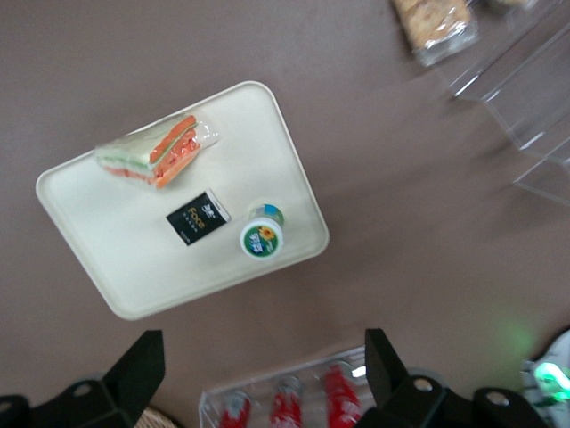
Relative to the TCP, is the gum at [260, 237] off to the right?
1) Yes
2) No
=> 2
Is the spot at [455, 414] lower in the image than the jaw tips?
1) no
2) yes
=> 2
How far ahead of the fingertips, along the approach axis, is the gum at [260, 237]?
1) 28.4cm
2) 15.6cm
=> 1
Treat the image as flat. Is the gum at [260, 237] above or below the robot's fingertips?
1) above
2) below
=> 1
